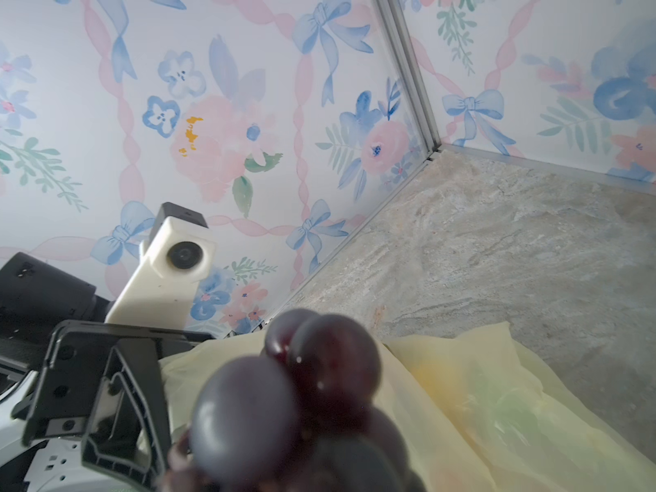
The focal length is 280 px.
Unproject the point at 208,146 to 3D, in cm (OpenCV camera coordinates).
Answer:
(-23.4, -18.2, 51.6)

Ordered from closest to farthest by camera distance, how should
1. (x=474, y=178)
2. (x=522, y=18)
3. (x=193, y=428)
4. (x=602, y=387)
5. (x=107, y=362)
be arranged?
(x=193, y=428)
(x=107, y=362)
(x=602, y=387)
(x=522, y=18)
(x=474, y=178)

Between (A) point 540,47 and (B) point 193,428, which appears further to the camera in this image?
(A) point 540,47

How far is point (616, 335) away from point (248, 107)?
0.636 m

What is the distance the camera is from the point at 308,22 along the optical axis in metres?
0.530

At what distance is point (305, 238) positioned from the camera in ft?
2.386

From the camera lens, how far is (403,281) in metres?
0.567

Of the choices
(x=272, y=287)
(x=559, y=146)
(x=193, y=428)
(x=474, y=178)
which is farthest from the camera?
(x=272, y=287)

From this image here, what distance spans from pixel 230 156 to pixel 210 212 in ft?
0.391

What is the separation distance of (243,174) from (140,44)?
257 mm

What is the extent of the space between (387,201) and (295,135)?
30.3 centimetres

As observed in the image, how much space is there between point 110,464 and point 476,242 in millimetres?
569

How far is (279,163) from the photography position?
0.606 meters

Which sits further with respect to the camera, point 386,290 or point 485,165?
point 485,165

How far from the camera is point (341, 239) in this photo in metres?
0.790

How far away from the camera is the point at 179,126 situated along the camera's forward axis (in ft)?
1.562

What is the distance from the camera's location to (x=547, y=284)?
0.445 metres

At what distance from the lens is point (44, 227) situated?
434 mm

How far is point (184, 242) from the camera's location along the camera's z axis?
160mm

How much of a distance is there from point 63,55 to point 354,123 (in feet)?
1.774

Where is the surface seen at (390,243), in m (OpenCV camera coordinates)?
(0.134, -0.004, 0.639)

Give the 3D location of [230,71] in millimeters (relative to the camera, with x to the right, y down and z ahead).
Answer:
(-180, -298, 488)

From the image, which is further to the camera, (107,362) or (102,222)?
(102,222)
